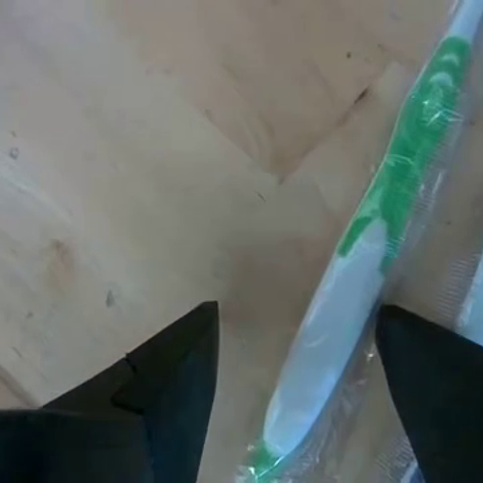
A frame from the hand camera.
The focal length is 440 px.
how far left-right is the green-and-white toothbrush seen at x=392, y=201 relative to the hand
0.021 m right
